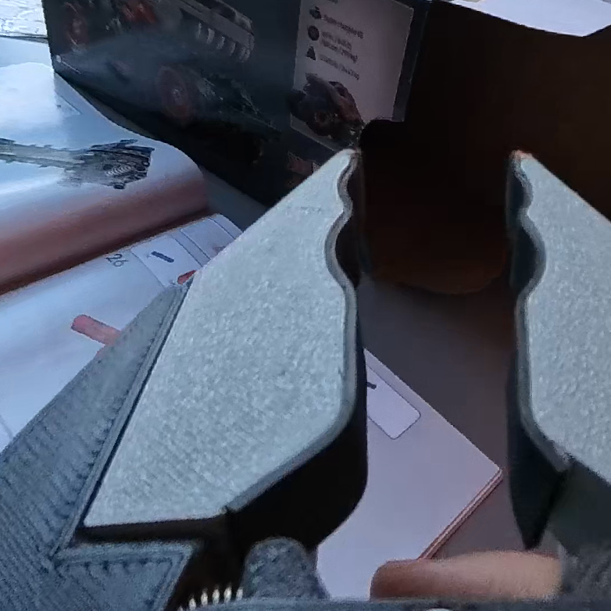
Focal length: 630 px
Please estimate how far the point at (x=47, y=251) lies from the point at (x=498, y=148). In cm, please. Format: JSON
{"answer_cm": 19.9}

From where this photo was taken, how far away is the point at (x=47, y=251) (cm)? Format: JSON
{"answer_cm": 29.7}

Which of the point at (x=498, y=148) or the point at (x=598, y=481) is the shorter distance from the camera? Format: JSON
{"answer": "point at (x=598, y=481)"}

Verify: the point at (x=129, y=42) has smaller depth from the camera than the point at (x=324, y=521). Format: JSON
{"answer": false}

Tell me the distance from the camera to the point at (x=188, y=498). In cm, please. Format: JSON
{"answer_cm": 7.2}

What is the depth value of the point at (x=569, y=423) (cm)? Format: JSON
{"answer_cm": 7.1}

